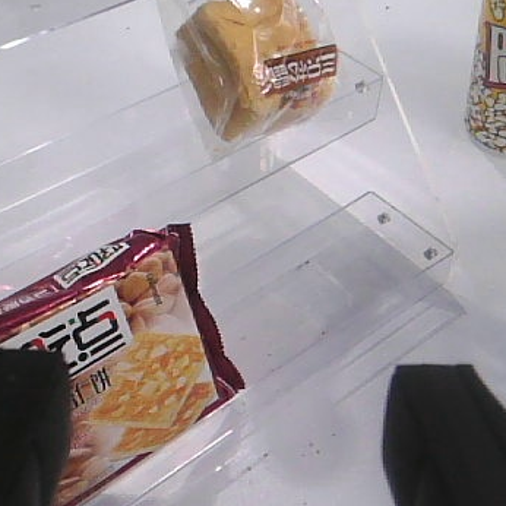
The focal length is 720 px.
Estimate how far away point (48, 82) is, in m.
0.689
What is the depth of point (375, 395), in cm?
43.7
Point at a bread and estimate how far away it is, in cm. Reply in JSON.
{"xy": [228, 38], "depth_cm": 39.2}
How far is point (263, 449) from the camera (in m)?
0.415
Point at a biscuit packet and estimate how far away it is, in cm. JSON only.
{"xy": [125, 315], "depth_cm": 35.2}
